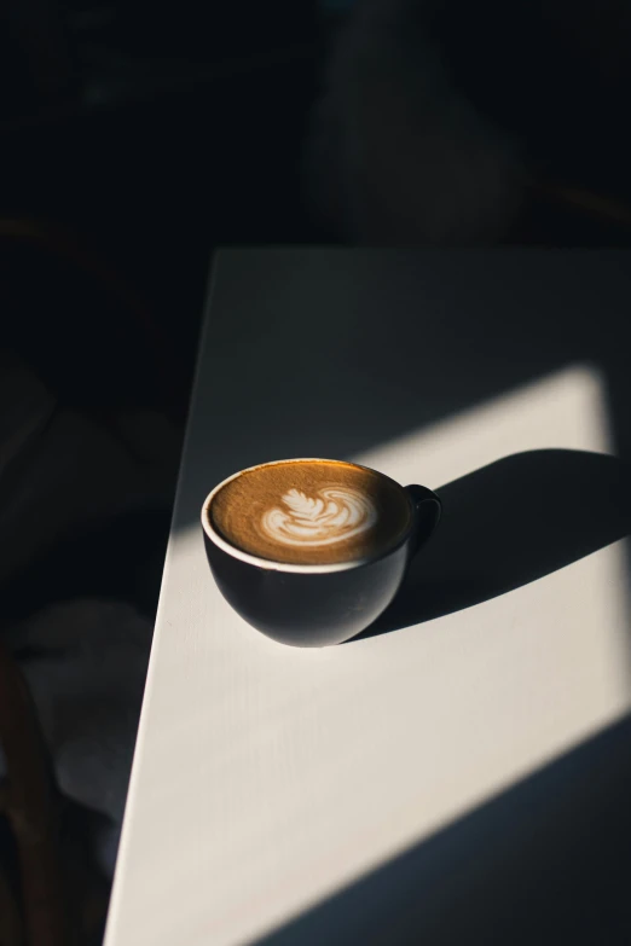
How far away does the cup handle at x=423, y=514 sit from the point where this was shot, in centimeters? 68.6 centimeters
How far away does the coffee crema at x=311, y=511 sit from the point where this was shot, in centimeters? 67.3 centimeters
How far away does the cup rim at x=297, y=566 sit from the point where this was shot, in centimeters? 62.9 centimeters
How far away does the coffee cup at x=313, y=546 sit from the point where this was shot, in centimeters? 64.9 centimeters
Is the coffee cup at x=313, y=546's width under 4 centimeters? no
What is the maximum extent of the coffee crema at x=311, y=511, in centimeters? 9.7 centimeters
